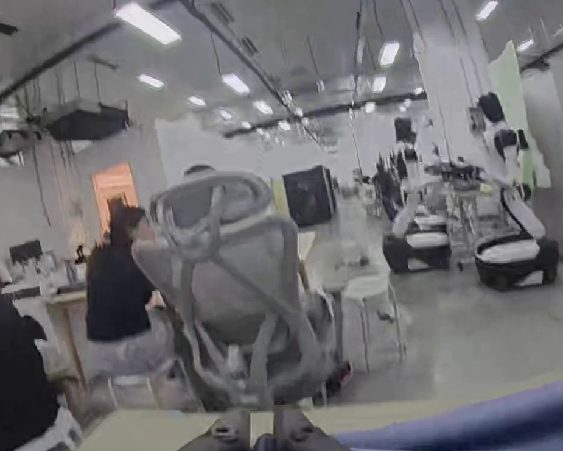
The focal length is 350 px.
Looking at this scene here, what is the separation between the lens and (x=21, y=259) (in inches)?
205.98

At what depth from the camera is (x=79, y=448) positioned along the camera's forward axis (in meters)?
0.774

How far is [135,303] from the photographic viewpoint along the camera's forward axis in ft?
4.162

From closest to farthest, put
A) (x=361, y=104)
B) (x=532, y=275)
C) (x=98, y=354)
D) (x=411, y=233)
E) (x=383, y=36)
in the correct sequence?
1. (x=98, y=354)
2. (x=532, y=275)
3. (x=411, y=233)
4. (x=383, y=36)
5. (x=361, y=104)

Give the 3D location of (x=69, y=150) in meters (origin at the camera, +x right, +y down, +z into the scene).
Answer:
(-4.510, -1.738, 6.479)

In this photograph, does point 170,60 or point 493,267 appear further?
point 170,60

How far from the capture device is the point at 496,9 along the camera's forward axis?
5.052 meters

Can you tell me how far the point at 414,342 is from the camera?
200.6 centimetres

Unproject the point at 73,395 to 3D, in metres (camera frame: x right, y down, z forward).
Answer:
(-1.208, 0.967, 1.599)

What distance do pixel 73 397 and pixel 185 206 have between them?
157.8cm

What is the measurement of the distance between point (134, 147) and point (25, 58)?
2823mm

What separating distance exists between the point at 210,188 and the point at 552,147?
3.104m

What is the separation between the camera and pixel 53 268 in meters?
2.162

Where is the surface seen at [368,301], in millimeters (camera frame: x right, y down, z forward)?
(471, 399, 1793)

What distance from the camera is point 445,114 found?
16.185 ft

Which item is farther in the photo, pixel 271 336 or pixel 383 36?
pixel 383 36

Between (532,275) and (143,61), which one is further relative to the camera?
(143,61)

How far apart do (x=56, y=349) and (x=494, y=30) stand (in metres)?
7.819

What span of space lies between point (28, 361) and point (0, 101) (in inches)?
225.70

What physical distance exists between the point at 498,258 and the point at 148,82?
721.2cm

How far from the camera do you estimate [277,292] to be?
0.980 m

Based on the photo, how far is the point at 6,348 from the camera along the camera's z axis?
84.0 centimetres

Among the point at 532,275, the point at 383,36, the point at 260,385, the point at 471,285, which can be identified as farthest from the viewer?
the point at 383,36
